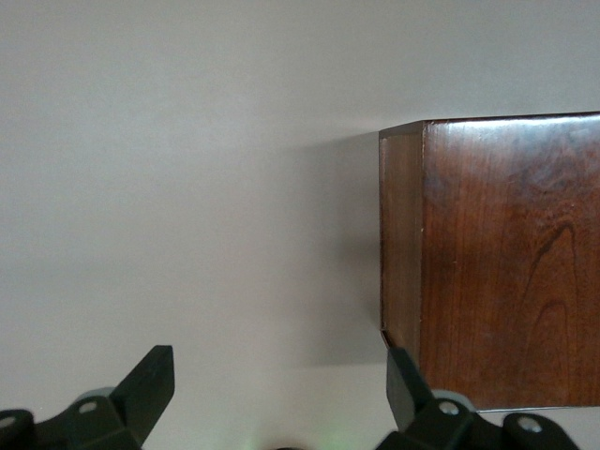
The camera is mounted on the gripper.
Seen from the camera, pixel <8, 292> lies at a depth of 0.63 m.
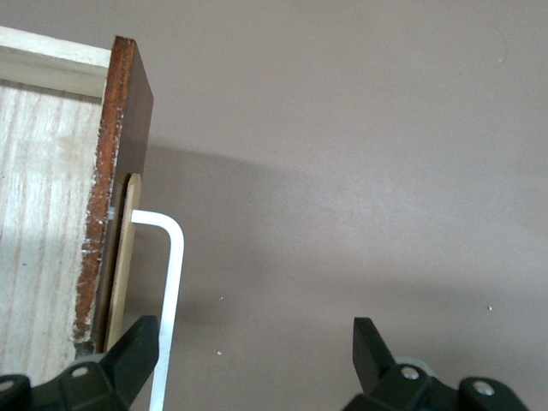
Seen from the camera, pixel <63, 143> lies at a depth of 0.20 m.
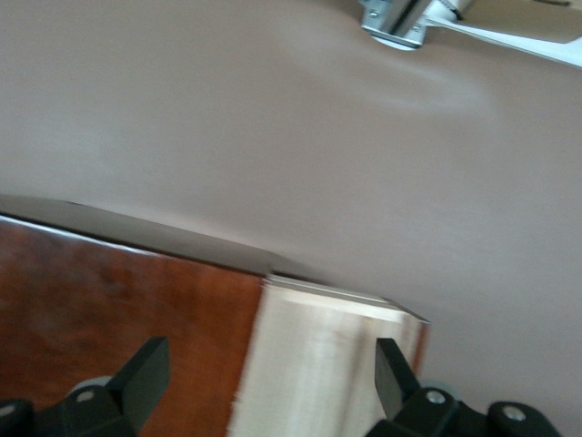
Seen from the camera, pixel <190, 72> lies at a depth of 0.44 m.
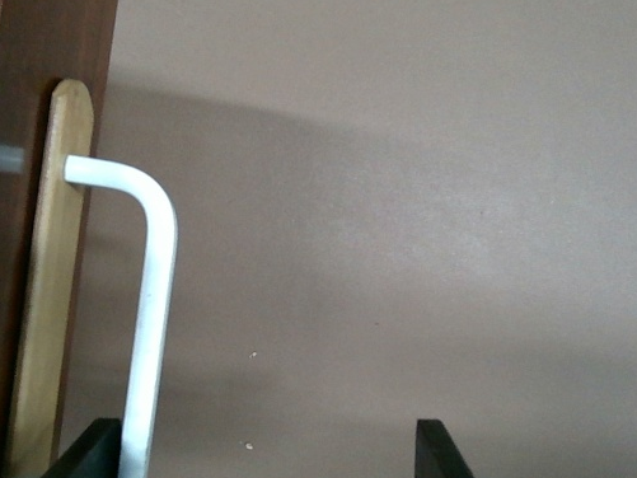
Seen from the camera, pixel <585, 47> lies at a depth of 0.33 m.
